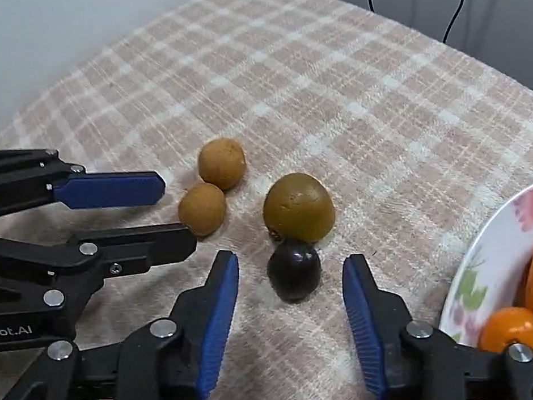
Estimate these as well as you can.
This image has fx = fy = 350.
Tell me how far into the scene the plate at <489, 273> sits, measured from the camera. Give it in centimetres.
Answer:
Approximately 12.1 cm.
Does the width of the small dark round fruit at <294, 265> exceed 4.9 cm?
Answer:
No
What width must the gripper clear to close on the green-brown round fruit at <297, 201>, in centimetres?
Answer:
About 3.2 cm.
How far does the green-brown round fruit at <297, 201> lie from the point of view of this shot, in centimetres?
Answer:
The camera is 15.3 cm from the green-brown round fruit at <297, 201>.
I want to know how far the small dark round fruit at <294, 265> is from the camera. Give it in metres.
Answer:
Somewhere near 0.141 m.
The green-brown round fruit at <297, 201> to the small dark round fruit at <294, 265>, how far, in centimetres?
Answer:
I get 2.8 cm.
